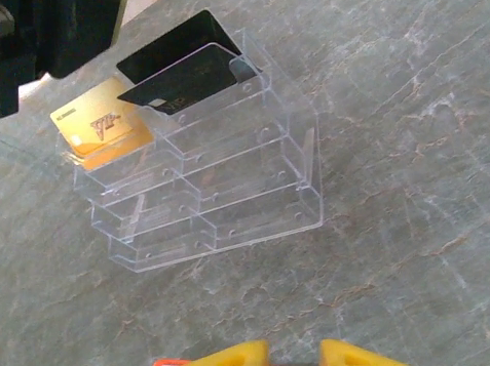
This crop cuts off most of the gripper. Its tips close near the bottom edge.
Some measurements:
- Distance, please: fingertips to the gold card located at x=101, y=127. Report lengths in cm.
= 29.6
